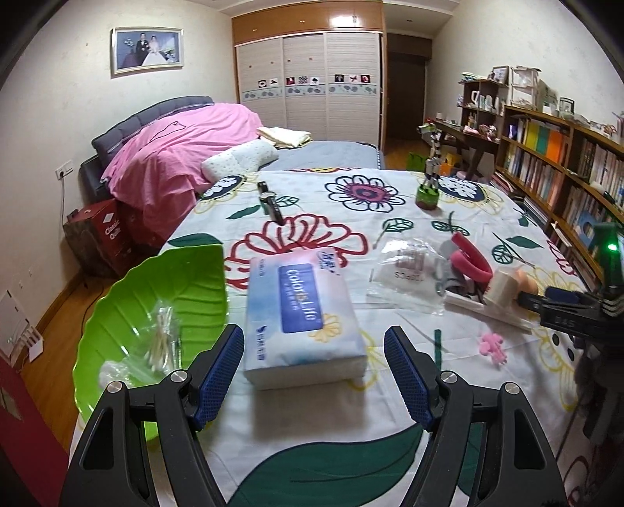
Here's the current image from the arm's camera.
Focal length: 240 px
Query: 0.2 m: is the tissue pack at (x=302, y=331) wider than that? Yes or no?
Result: no
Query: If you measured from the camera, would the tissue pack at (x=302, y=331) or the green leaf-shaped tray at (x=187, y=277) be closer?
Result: tissue pack
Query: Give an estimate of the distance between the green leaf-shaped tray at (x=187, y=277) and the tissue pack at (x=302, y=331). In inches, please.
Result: 7.1
